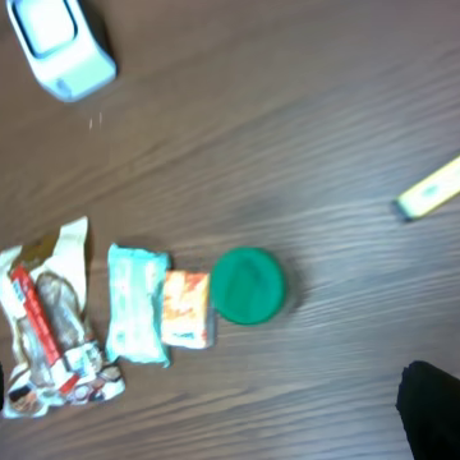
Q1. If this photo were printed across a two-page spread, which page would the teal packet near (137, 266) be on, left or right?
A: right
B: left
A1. B

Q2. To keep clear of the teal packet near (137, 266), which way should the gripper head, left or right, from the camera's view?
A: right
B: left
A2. A

